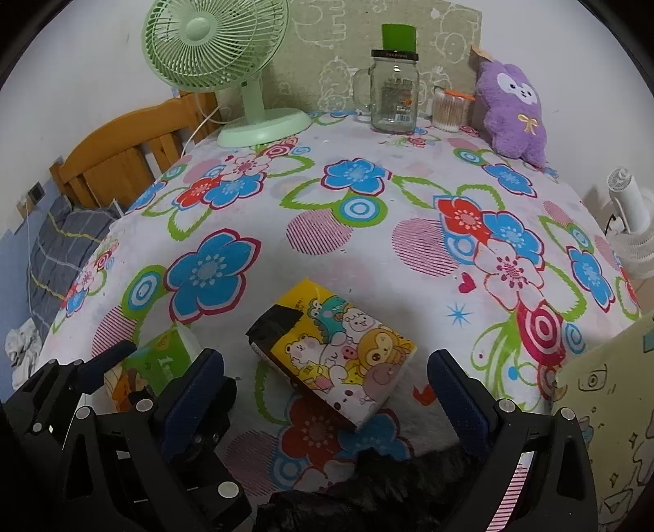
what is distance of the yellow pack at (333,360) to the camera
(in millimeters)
About 110mm.
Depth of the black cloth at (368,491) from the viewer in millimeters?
About 77mm.
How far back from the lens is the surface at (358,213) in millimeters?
About 210mm.
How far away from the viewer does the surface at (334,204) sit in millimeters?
About 219mm.
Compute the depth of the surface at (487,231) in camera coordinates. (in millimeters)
About 188mm.
